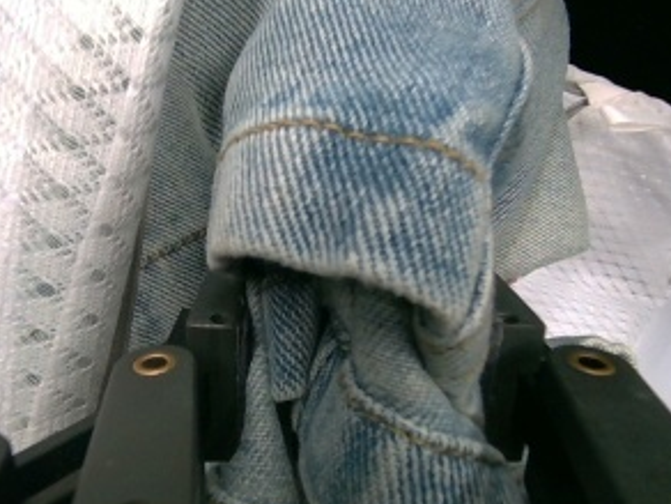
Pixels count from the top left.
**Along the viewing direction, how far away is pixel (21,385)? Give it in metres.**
About 0.108 m

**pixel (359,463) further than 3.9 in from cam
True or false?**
False

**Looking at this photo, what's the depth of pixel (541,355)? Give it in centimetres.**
About 7.6 cm

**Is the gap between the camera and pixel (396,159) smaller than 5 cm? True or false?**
False

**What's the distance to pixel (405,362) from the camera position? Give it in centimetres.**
About 6.7 cm

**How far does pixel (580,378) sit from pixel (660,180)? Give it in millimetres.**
About 220 mm

